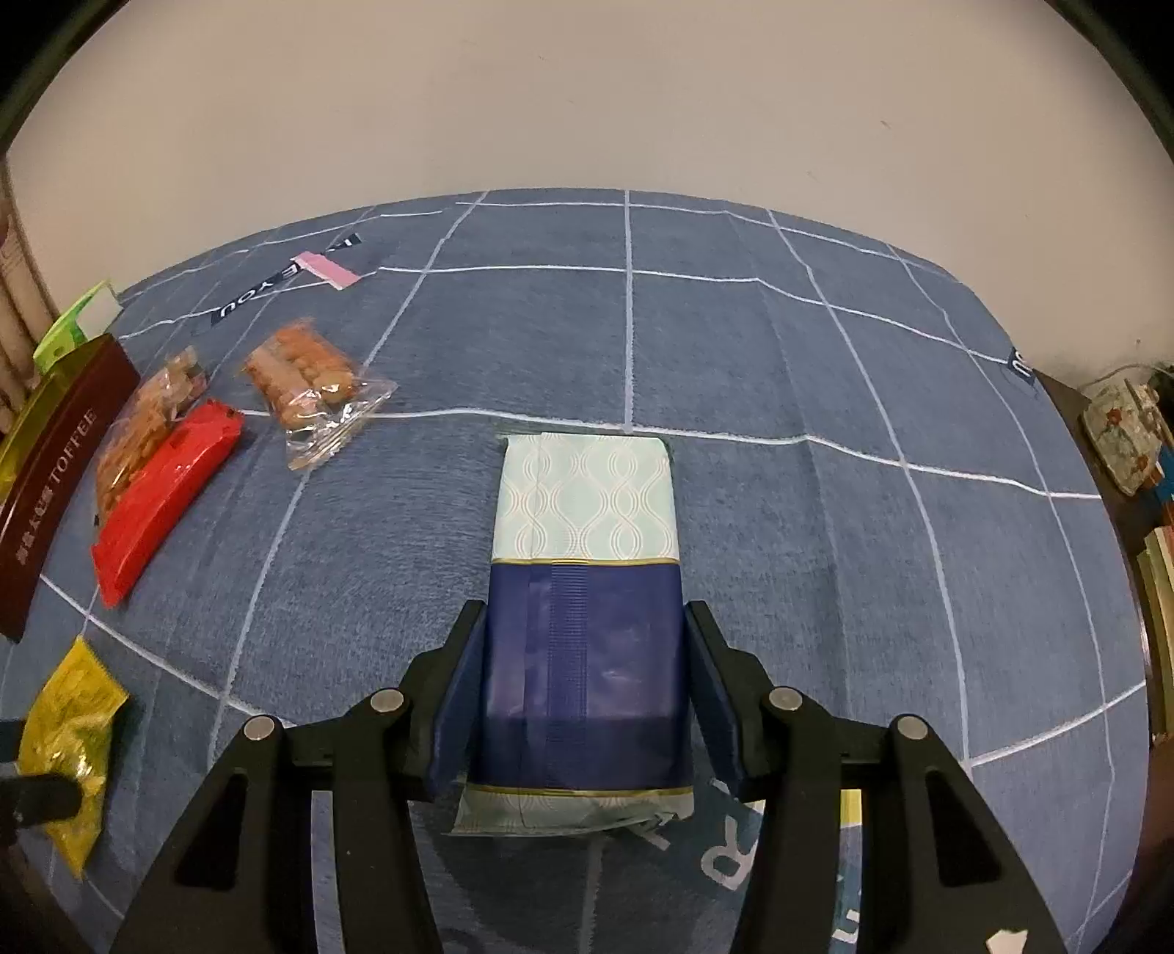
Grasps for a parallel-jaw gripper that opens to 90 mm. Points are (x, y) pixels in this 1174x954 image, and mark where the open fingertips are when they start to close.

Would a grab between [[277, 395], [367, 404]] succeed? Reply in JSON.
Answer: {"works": false, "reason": "finger_hits_object"}

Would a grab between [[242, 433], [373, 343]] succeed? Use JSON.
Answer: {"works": false, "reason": "blocked"}

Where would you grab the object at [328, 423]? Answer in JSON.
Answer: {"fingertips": [[242, 389], [376, 385]]}

